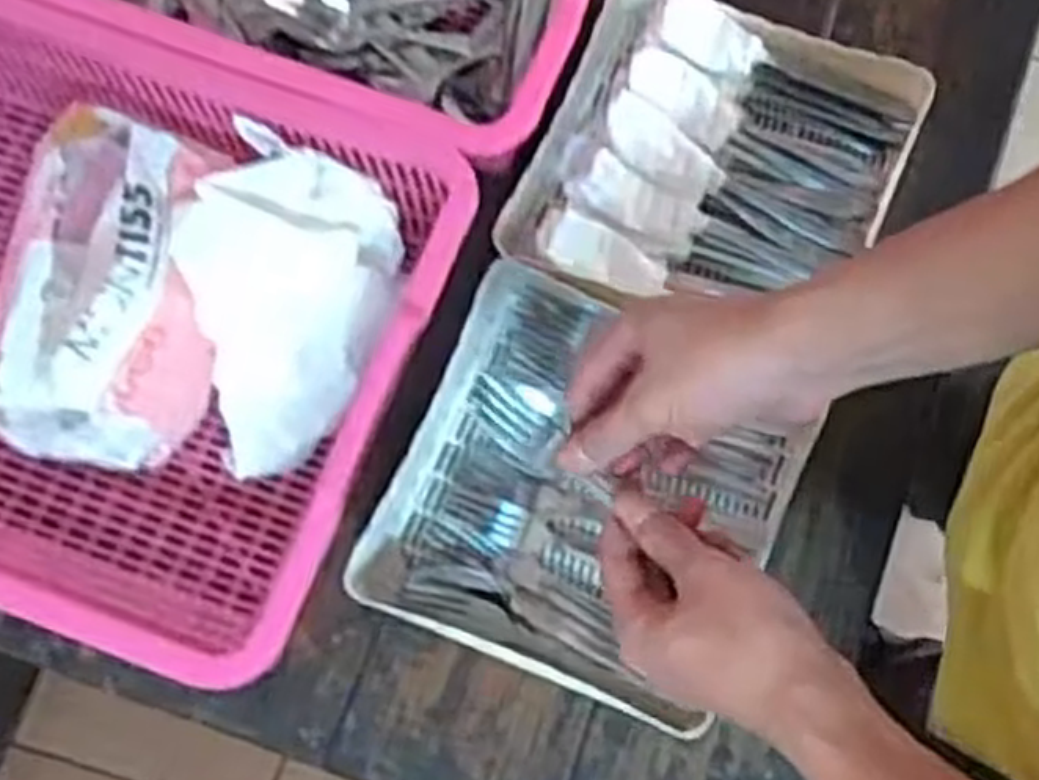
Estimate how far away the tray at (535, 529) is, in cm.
68.4
